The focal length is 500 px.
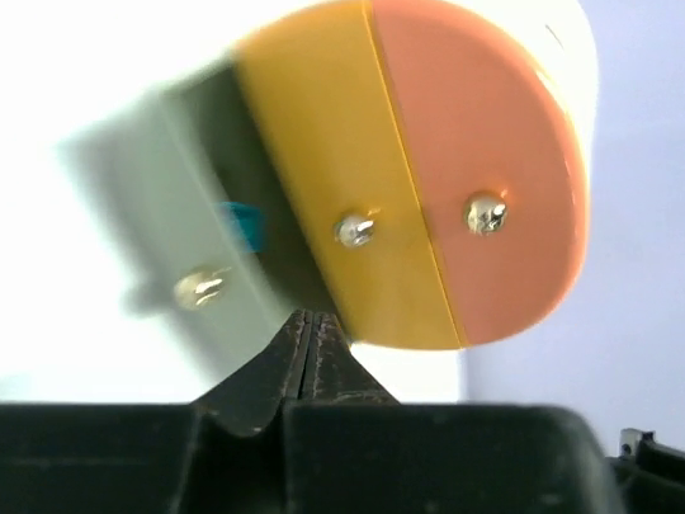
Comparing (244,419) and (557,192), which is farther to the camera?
(557,192)

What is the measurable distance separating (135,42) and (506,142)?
24.7 cm

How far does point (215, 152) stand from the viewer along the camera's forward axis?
37.1 cm

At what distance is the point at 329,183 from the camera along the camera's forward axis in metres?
0.304

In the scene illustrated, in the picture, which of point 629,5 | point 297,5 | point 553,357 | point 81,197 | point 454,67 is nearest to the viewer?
point 454,67

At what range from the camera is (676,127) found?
67.4cm

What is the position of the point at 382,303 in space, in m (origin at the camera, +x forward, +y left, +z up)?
(0.350, -0.028, -0.033)

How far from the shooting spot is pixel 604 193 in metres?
0.730

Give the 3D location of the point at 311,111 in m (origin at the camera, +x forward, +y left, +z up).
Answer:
(0.280, 0.017, 0.082)

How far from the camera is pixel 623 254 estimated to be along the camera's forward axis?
2.386 feet

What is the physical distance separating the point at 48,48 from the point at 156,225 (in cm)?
12.0

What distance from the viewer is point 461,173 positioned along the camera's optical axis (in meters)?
0.269

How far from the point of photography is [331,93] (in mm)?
269

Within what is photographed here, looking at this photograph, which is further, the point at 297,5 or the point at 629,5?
the point at 629,5

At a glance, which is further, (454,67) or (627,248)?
(627,248)

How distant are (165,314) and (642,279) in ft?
2.199

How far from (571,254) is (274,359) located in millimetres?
218

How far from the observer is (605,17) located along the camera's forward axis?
0.702 meters

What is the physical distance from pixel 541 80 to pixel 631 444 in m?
0.217

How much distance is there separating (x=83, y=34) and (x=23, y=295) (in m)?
0.159

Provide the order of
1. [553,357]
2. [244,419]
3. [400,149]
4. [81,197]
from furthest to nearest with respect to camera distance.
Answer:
1. [553,357]
2. [81,197]
3. [400,149]
4. [244,419]

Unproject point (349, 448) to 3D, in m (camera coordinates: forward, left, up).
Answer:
(0.032, 0.000, -0.012)

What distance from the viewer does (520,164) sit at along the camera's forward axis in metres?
0.256
